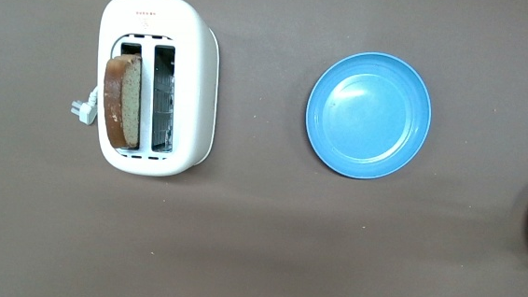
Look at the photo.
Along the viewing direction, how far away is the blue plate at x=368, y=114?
23.1 in

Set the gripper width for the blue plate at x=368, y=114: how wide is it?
7.8 in

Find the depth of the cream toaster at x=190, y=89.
17.4 in

